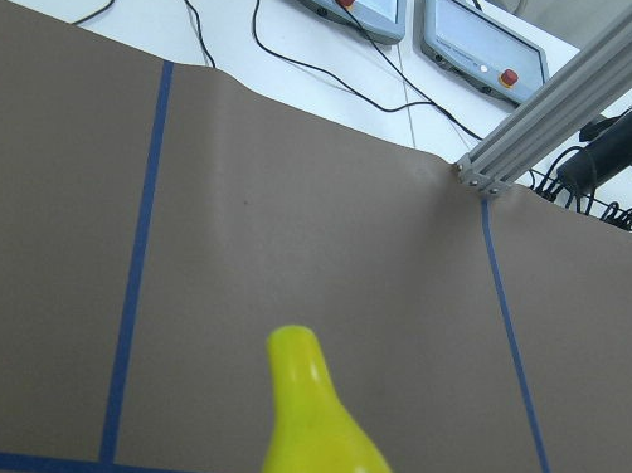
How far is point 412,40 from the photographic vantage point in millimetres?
1077

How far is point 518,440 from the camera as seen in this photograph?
0.556 m

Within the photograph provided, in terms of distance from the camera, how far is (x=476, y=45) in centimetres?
113.3

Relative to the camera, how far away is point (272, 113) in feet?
2.056

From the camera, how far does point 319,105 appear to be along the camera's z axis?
855mm

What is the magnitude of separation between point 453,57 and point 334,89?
0.985 ft

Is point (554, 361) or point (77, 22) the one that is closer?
point (554, 361)

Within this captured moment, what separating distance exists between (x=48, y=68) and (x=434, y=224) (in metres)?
0.424

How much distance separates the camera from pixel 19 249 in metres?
0.415

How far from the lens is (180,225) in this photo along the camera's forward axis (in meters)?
0.495

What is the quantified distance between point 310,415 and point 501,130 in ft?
1.946

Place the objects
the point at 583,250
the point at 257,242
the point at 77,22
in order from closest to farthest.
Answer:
the point at 257,242 → the point at 77,22 → the point at 583,250

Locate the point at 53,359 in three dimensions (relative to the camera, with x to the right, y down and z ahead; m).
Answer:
(-0.179, 0.084, 0.388)

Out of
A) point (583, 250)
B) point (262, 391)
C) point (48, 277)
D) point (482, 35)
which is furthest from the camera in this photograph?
point (482, 35)

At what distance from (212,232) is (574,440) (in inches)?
16.32

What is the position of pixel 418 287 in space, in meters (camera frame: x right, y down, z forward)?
(0.104, 0.052, 0.598)

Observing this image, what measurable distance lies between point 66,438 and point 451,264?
424 mm

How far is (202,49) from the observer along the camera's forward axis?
79.2 cm

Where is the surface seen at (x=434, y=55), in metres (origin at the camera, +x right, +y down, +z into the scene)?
(0.214, -0.326, 1.074)

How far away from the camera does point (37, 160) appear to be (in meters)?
0.460

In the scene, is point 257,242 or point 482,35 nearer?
point 257,242

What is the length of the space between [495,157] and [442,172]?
0.205ft

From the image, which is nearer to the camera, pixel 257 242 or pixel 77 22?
pixel 257 242
